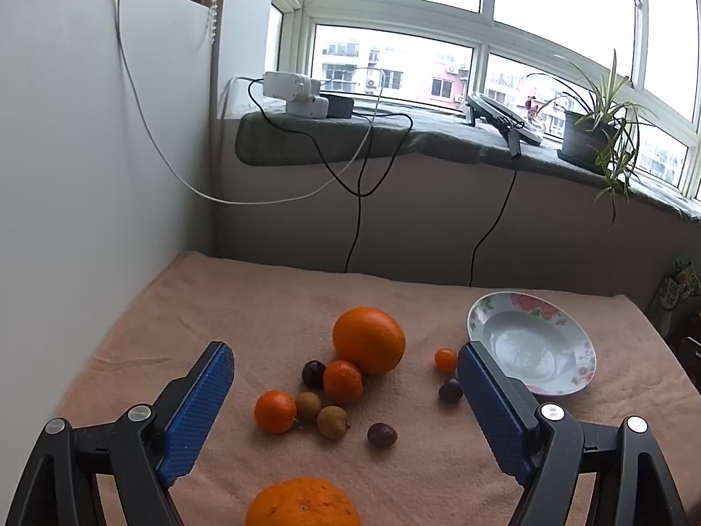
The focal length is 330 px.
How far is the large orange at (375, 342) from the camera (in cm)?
31.7
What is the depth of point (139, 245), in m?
0.35
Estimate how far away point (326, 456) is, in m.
0.23
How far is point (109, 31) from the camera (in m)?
0.20
